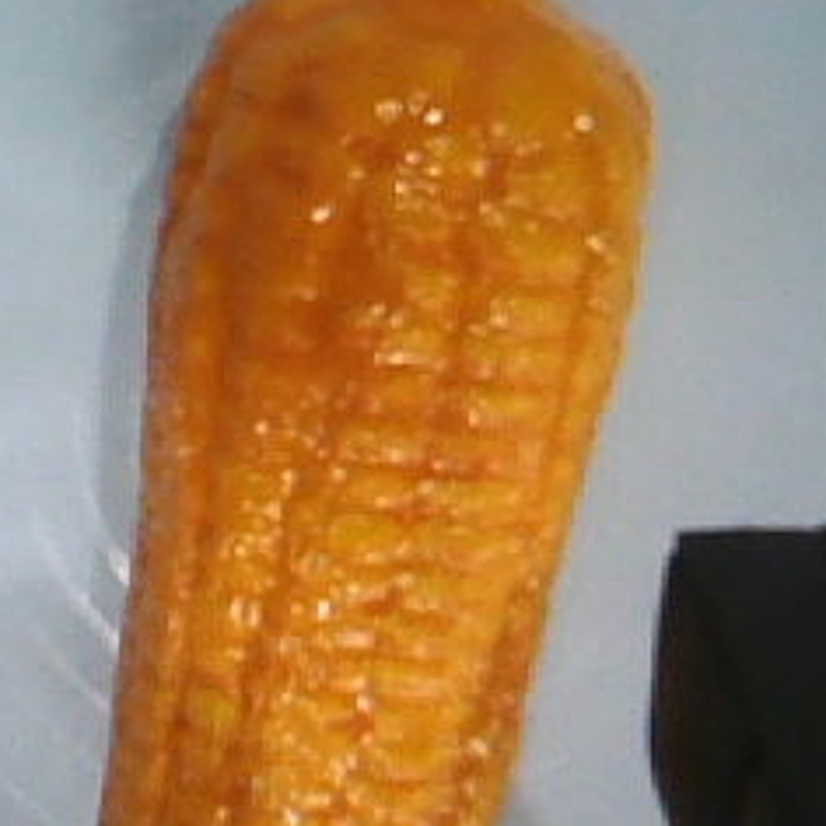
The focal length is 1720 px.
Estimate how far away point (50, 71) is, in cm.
18.7
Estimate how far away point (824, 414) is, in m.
0.179
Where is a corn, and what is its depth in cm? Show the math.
Location: (411, 155)
Edges: (145, 482), (565, 535)
Size in pixels = √((565 - 145)² + (535 - 482)²) = 423 px
Real size ≈ 3.7 cm
Depth = focal length · real size / size in pixels = 1720 · 3.7 / 423 = 15.0 cm
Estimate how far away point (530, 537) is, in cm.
14.7
